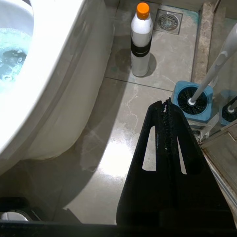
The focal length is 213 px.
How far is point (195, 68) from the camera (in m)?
0.718
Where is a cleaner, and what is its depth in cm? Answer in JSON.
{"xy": [141, 39], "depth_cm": 55.6}
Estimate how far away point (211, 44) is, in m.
0.734
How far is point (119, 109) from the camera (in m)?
0.713
